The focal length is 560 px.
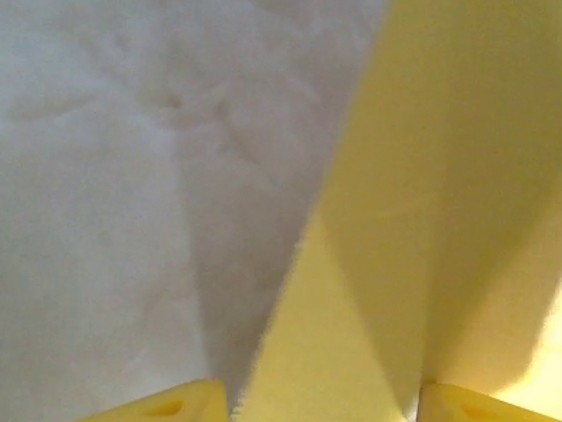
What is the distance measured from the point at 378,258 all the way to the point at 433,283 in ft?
0.034

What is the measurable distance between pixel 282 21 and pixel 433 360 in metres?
0.162

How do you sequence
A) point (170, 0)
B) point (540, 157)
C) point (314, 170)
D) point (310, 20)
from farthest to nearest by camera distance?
1. point (310, 20)
2. point (314, 170)
3. point (170, 0)
4. point (540, 157)

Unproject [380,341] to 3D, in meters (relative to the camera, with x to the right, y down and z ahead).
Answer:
(0.017, 0.022, 0.095)

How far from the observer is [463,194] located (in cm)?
7.9

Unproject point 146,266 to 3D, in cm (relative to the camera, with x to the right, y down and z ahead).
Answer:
(-3.3, 1.4, 14.0)

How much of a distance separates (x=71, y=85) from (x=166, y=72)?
0.103ft

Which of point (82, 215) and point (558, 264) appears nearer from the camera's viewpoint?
point (558, 264)

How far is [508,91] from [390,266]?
34 mm

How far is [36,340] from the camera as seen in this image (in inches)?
4.57

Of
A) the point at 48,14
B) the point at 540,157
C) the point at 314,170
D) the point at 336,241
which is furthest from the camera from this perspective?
the point at 314,170

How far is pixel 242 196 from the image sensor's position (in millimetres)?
171

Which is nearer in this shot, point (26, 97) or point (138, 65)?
point (26, 97)

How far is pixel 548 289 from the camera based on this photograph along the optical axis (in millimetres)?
79

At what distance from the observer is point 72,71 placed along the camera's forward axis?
14.2 centimetres

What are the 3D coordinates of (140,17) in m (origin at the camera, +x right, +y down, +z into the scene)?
(-0.040, -0.056, 0.163)

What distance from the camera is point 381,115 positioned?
0.280ft

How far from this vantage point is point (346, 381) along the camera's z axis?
10.2cm

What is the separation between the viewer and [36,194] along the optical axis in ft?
0.412

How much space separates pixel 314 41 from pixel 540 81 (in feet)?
0.556

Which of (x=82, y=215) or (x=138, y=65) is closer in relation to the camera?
(x=82, y=215)

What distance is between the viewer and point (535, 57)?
0.068 meters
